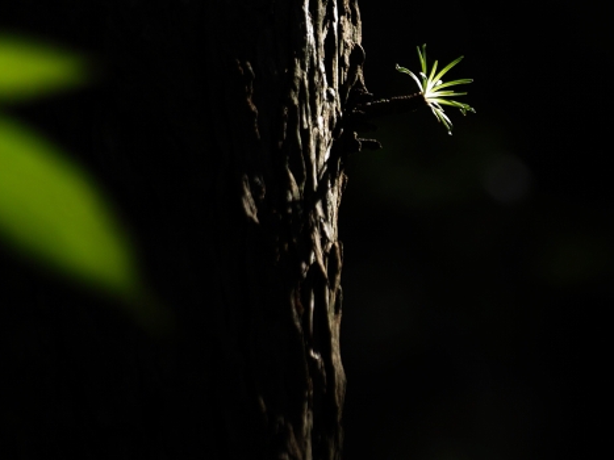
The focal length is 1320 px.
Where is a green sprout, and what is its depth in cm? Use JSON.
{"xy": [438, 87], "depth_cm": 83.5}
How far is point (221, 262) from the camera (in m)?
0.697
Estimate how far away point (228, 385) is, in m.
0.693
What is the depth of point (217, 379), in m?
0.691
